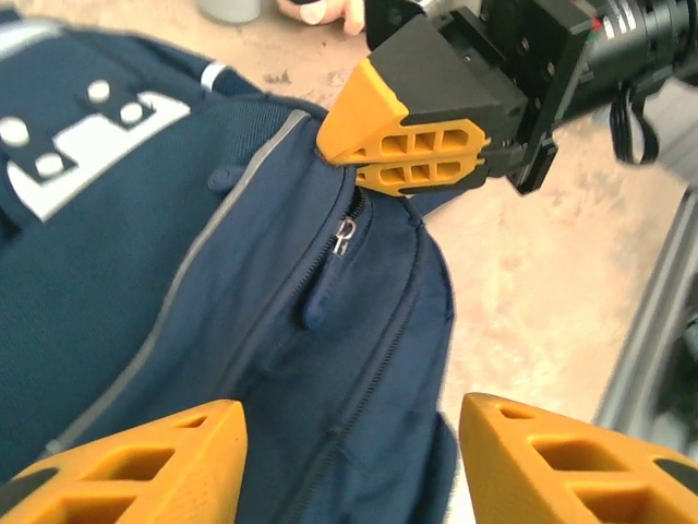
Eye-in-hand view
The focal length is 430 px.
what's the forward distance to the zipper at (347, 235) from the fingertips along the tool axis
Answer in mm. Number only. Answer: 94
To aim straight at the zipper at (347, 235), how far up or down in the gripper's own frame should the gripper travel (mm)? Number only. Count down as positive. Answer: -3
